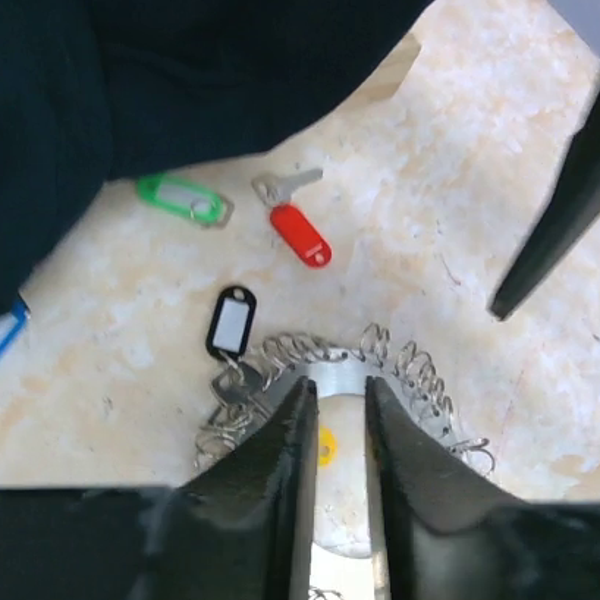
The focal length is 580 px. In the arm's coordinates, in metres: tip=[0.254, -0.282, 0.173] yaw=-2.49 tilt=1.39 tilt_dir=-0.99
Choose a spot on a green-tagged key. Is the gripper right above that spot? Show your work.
Green-tagged key: pixel (176, 195)
Spot straight below the gripper: (234, 503)
Offset right in the image ≈ -0.052 m
Offset up in the image ≈ 0.168 m
Image right, in the arm's axes = (cos(yaw), sin(yaw)) = (cos(-2.49), sin(-2.49)) = (-0.795, -0.606)
Image up, in the arm's axes = (-sin(yaw), cos(yaw)) = (0.606, -0.795)
Move = offset right × image right + offset up × image up = -0.052 × (-0.795, -0.606) + 0.168 × (0.606, -0.795) = (0.143, -0.102) m
Target = tip + move = (0.254, -0.282) + (0.143, -0.102) = (0.397, -0.384) m
Distance to move = √(0.143² + (-0.102)²) = 0.176 m
Lined up (within 0.02 m)? 0.176 ≥ 0.02, so no
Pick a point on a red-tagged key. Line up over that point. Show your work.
Red-tagged key: pixel (288, 220)
Spot straight below the gripper: (234, 503)
Offset right in the image ≈ 0.016 m
Offset up in the image ≈ 0.169 m
Image right, in the arm's axes = (cos(yaw), sin(yaw)) = (cos(-2.49), sin(-2.49)) = (-0.795, -0.606)
Image up, in the arm's axes = (-sin(yaw), cos(yaw)) = (0.606, -0.795)
Move = offset right × image right + offset up × image up = 0.016 × (-0.795, -0.606) + 0.169 × (0.606, -0.795) = (0.090, -0.144) m
Target = tip + move = (0.254, -0.282) + (0.090, -0.144) = (0.344, -0.426) m
Distance to move = √(0.090² + (-0.144)²) = 0.170 m
Lined up before moving (within 0.02 m)? 0.170 ≥ 0.02, so no
